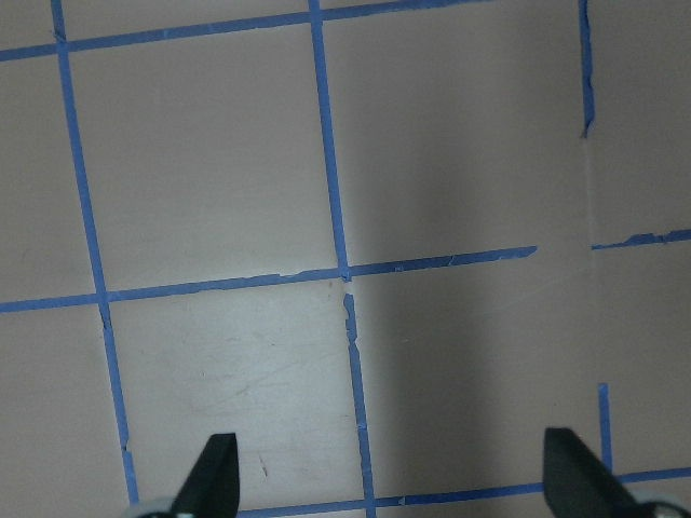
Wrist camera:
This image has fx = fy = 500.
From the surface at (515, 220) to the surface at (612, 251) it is 10 centimetres.
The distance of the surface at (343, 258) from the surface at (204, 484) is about 37 centimetres.
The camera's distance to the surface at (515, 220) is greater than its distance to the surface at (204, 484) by 36 centimetres.
